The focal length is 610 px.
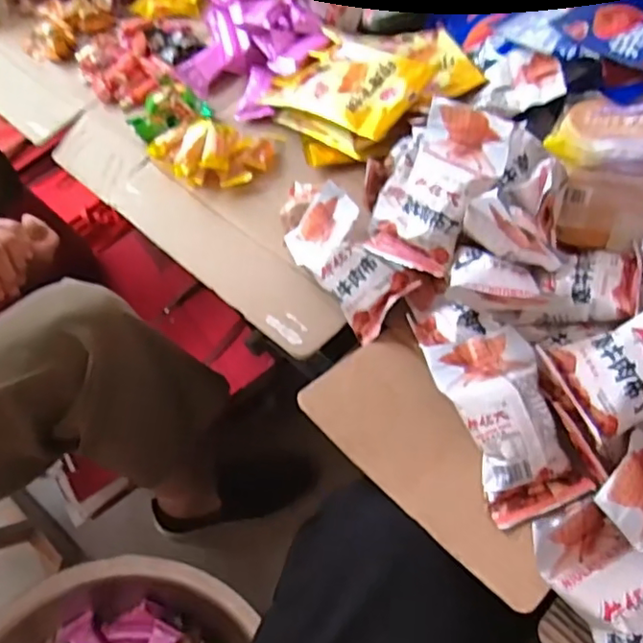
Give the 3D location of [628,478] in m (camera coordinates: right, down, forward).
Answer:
(0.198, 0.101, 0.390)

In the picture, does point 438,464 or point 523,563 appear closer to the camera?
point 523,563

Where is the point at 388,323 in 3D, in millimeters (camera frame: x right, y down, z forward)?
(59, 2, 535)

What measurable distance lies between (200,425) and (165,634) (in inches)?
11.59

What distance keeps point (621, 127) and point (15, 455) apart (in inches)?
25.87

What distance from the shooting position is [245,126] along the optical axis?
70.6cm

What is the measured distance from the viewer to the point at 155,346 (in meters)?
0.62

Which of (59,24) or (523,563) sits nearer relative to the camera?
(523,563)

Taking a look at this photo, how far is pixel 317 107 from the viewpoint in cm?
62.3

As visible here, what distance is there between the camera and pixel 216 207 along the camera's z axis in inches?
25.28

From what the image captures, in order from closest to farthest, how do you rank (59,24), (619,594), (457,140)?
(619,594), (457,140), (59,24)

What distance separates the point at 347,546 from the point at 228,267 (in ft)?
0.97

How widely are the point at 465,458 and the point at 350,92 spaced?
377 mm

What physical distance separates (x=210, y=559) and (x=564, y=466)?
0.63 meters

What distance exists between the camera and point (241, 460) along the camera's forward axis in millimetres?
876

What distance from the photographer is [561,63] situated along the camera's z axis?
22.09 inches

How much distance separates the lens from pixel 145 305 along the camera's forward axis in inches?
37.16

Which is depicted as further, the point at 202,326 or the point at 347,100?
the point at 202,326

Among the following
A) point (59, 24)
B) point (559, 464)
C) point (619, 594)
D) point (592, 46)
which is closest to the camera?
point (619, 594)

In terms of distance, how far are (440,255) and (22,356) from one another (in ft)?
1.25

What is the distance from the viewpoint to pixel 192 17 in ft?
2.78

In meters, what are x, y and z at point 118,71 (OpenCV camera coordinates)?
(-0.254, -0.313, 0.758)

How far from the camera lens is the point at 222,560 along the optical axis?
89.6 cm
